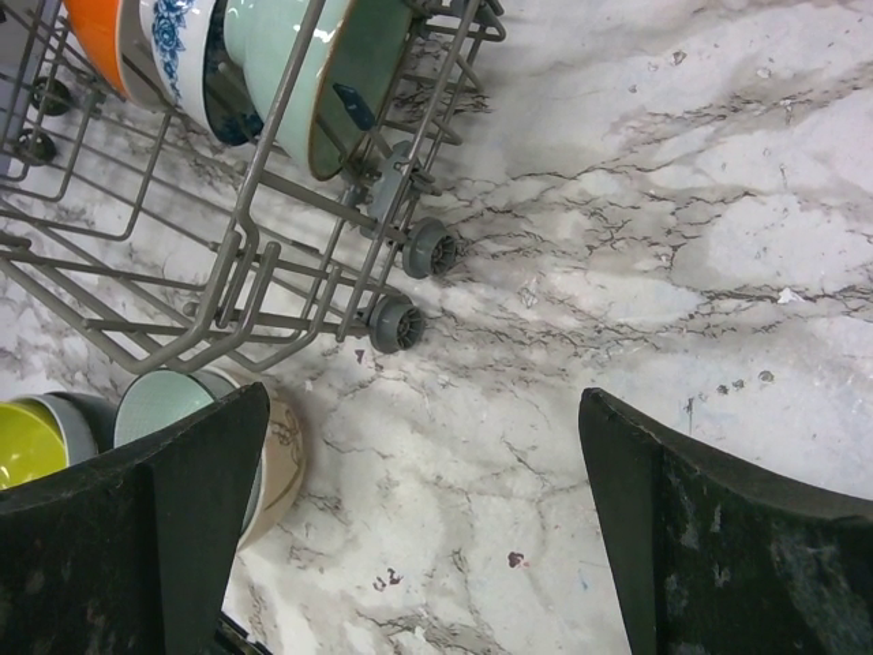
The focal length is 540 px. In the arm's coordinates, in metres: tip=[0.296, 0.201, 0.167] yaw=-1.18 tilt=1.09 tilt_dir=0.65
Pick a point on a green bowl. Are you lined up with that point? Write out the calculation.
Green bowl: at (356, 48)
Going straight down, the gripper lands at: (561, 407)
Gap right in the image ≈ -0.072 m
Gap up in the image ≈ 0.181 m
Image right, in the arm's axes = (cos(yaw), sin(yaw)) = (cos(-1.18), sin(-1.18)) = (0.381, -0.925)
Image up, in the arm's axes = (-sin(yaw), cos(yaw)) = (0.925, 0.381)
Move = gap right * image right + gap up * image up = -0.072 * (0.381, -0.925) + 0.181 * (0.925, 0.381) = (0.140, 0.136) m
New position = tip + move = (0.296, 0.201) + (0.140, 0.136) = (0.436, 0.337) m
Length of the move = sqrt(0.140^2 + 0.136^2) = 0.195 m
Lined up (within 0.02 m)? 0.195 >= 0.02, so no
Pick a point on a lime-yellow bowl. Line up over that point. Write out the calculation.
Lime-yellow bowl: at (32, 442)
Going straight down, the gripper lands at: (561, 407)
Gap right in the image ≈ -0.370 m
Gap up in the image ≈ -0.018 m
Image right, in the arm's axes = (cos(yaw), sin(yaw)) = (cos(-1.18), sin(-1.18)) = (0.381, -0.925)
Image up, in the arm's axes = (-sin(yaw), cos(yaw)) = (0.925, 0.381)
Move = gap right * image right + gap up * image up = -0.370 * (0.381, -0.925) + (-0.018) * (0.925, 0.381) = (-0.158, 0.335) m
New position = tip + move = (0.296, 0.201) + (-0.158, 0.335) = (0.138, 0.536) m
Length of the move = sqrt((-0.158)^2 + 0.335^2) = 0.370 m
Lined up to begin with (within 0.02 m)? 0.370 >= 0.02, so no
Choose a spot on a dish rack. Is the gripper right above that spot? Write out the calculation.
Dish rack: at (255, 296)
Going straight down, the gripper lands at: (561, 407)
Gap right in the image ≈ -0.079 m
Gap up in the image ≈ 0.042 m
Image right, in the arm's axes = (cos(yaw), sin(yaw)) = (cos(-1.18), sin(-1.18)) = (0.381, -0.925)
Image up, in the arm's axes = (-sin(yaw), cos(yaw)) = (0.925, 0.381)
Move = gap right * image right + gap up * image up = -0.079 * (0.381, -0.925) + 0.042 * (0.925, 0.381) = (0.009, 0.089) m
New position = tip + move = (0.296, 0.201) + (0.009, 0.089) = (0.305, 0.290) m
Length of the move = sqrt(0.009^2 + 0.089^2) = 0.089 m
Lined up (within 0.02 m)? 0.089 >= 0.02, so no
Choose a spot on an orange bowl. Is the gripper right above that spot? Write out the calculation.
Orange bowl: at (107, 30)
Going straight down, the gripper lands at: (561, 407)
Gap right in the image ≈ -0.211 m
Gap up in the image ≈ 0.213 m
Image right, in the arm's axes = (cos(yaw), sin(yaw)) = (cos(-1.18), sin(-1.18)) = (0.381, -0.925)
Image up, in the arm's axes = (-sin(yaw), cos(yaw)) = (0.925, 0.381)
Move = gap right * image right + gap up * image up = -0.211 * (0.381, -0.925) + 0.213 * (0.925, 0.381) = (0.117, 0.276) m
New position = tip + move = (0.296, 0.201) + (0.117, 0.276) = (0.413, 0.477) m
Length of the move = sqrt(0.117^2 + 0.276^2) = 0.300 m
Lined up (within 0.02 m)? 0.300 >= 0.02, so no
